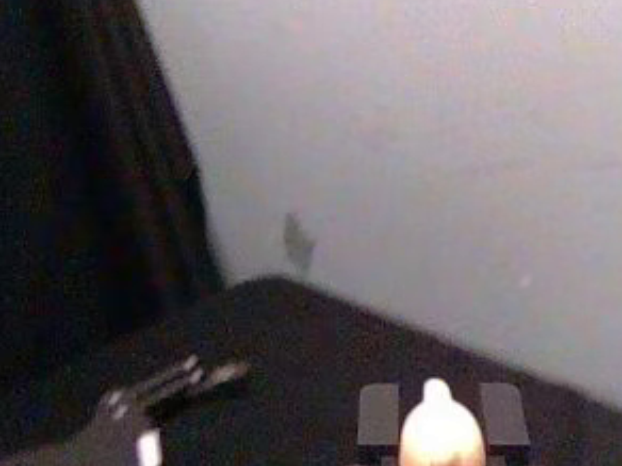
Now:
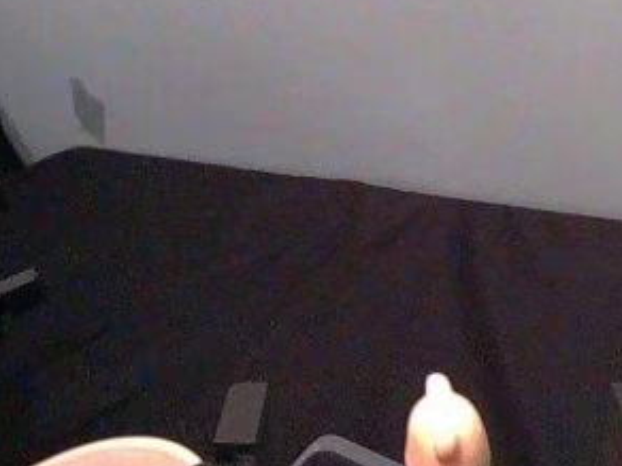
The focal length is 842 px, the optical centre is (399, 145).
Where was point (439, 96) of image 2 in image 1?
out of view
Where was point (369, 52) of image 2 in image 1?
[618, 268]
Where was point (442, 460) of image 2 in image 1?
moved
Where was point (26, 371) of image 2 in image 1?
out of view
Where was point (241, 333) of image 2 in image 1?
out of view
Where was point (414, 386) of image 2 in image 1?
out of view
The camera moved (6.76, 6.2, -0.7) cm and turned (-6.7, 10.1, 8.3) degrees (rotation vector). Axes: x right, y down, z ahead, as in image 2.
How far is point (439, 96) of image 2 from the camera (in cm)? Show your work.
In image 1: out of view, so can't triangulate
Estimated depth ≈ 53.2 cm
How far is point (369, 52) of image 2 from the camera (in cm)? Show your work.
In image 1: (618, 268)
Lens distortion: small
Without the rotation = (618, 268) rotated by (6.7, -10.1, -8.3) degrees = (472, 146)
Disparity in x = 472 − 369 = 103 px
Pixels from centre = 472 − 399 = 73 px
Depth = (focal length × move right − pixels from centre × move ahead) / disparity = (842 × 6.76 − 73 × (-0.7)) / 103 = (5691.92 − (-51.1)) / 103 = 5743.02 / 103 = 55.8 cm
